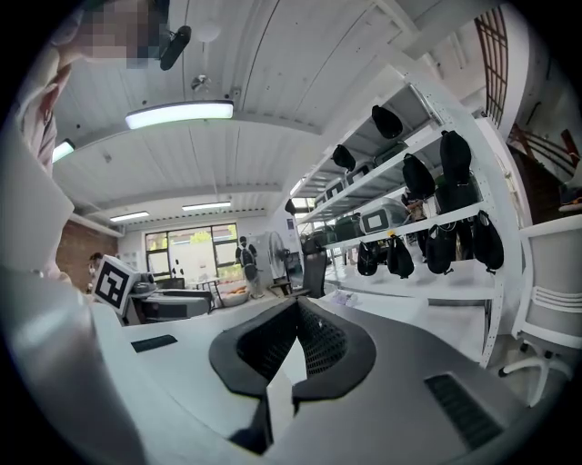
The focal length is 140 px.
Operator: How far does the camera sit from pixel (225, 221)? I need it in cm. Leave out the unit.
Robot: 432
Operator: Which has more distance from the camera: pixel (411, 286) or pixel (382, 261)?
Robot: pixel (382, 261)
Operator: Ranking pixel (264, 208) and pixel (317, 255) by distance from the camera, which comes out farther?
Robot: pixel (264, 208)
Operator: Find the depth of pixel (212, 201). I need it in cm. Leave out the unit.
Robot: 347
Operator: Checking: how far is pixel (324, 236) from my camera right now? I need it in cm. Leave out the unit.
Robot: 159
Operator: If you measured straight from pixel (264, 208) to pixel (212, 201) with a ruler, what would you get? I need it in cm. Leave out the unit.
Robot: 185
